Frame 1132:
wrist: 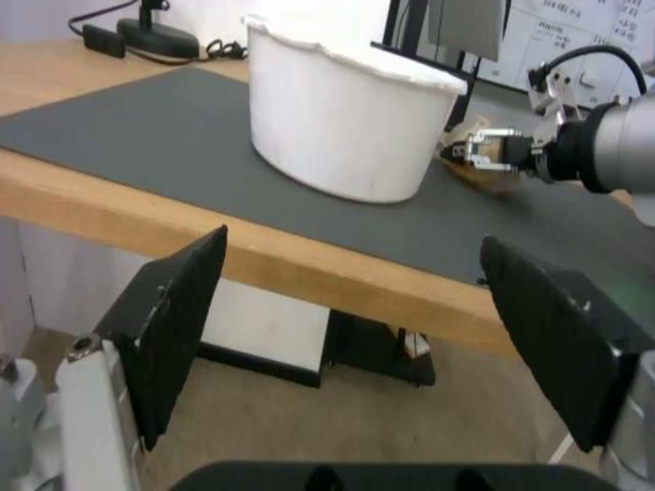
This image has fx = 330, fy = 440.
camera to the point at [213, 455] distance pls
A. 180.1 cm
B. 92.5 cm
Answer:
B
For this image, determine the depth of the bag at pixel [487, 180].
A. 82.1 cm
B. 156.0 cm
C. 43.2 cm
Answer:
C
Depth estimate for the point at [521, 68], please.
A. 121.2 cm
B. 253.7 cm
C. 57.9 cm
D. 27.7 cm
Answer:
B
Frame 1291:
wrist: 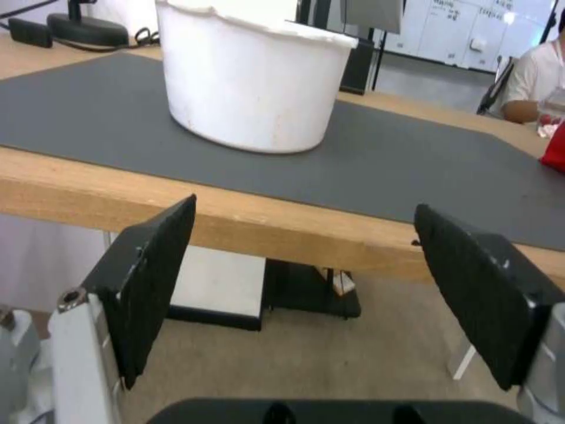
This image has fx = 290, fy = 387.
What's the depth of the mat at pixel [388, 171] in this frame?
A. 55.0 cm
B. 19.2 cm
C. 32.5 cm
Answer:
C
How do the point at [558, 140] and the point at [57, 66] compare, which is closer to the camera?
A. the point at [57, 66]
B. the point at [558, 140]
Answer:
A
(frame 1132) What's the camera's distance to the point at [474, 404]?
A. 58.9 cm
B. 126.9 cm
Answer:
B
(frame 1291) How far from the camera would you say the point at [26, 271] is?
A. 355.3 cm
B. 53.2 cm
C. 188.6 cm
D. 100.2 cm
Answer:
D
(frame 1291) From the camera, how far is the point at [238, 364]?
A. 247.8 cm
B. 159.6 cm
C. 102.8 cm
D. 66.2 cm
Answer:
C
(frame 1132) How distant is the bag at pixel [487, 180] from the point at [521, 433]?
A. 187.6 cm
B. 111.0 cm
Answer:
B
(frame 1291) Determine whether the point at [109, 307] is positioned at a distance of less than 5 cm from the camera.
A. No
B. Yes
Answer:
A
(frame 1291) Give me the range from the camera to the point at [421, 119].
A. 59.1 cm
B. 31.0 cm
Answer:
A
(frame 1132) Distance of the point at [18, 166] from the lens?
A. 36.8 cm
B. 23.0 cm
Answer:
B
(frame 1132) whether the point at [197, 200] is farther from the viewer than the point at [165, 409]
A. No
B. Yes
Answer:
B
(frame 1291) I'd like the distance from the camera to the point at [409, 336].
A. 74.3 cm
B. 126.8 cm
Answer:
B
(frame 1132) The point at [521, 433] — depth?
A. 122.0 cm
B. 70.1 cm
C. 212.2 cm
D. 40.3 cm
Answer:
A
